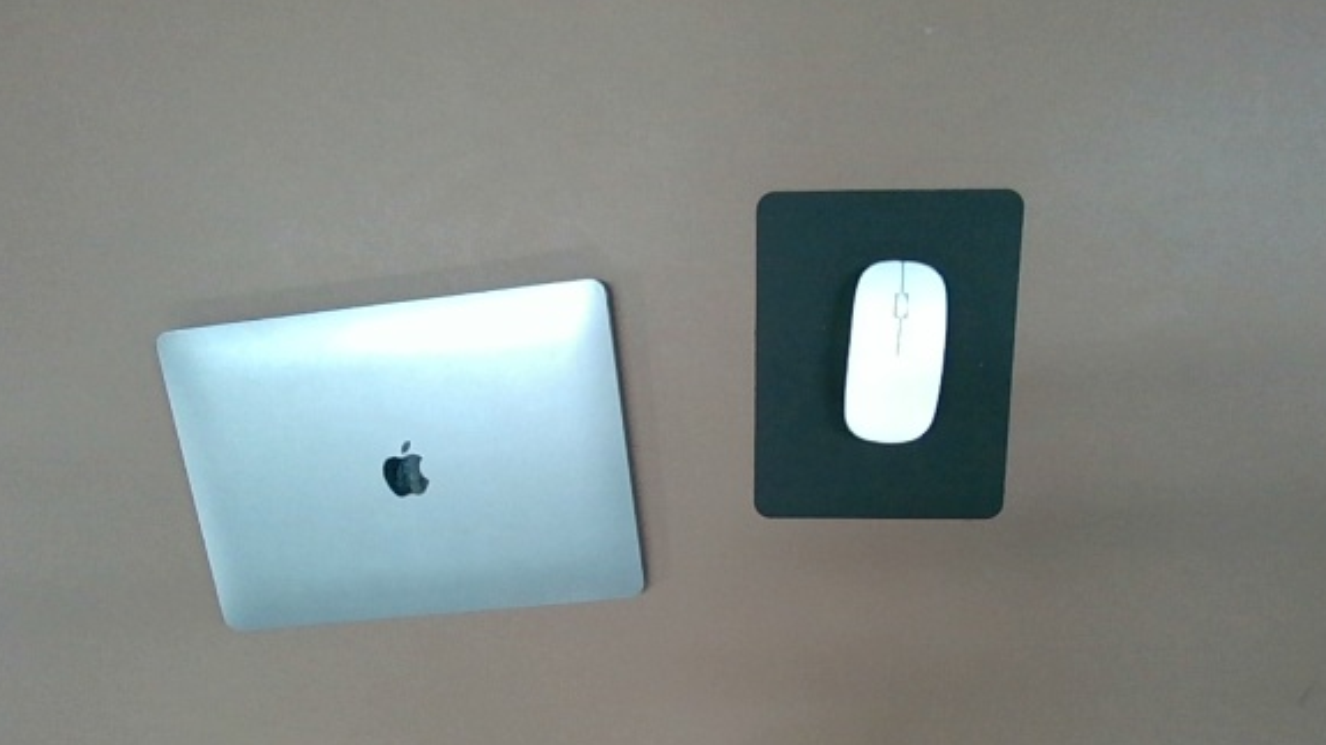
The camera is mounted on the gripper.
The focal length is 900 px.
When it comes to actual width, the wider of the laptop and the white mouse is the laptop.
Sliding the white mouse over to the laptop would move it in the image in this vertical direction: down.
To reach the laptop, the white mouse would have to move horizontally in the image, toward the left.
